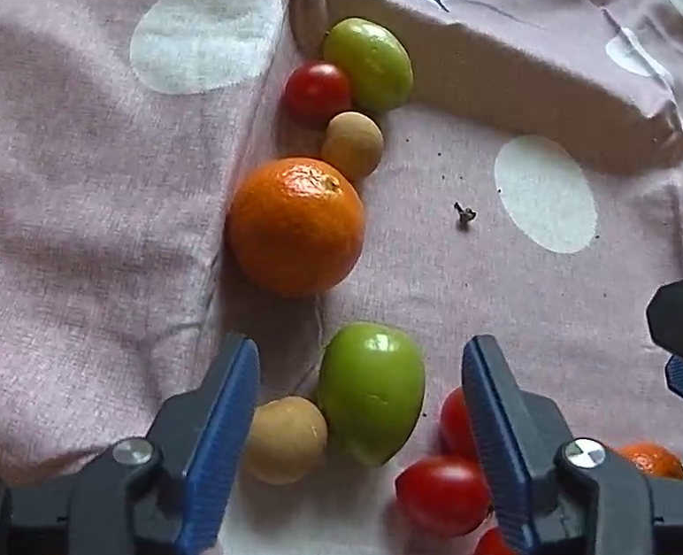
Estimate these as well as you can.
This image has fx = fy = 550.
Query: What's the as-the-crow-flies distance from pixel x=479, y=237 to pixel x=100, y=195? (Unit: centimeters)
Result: 15.7 centimeters.
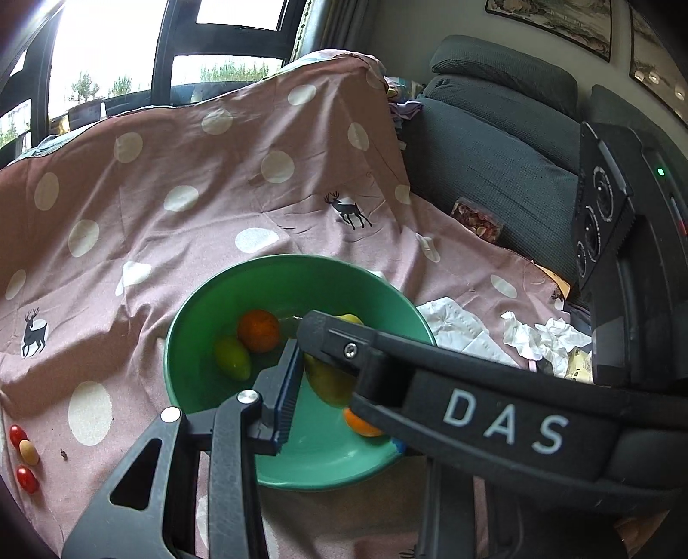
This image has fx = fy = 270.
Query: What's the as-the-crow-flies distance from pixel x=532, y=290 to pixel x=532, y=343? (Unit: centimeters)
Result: 23.5 centimeters.
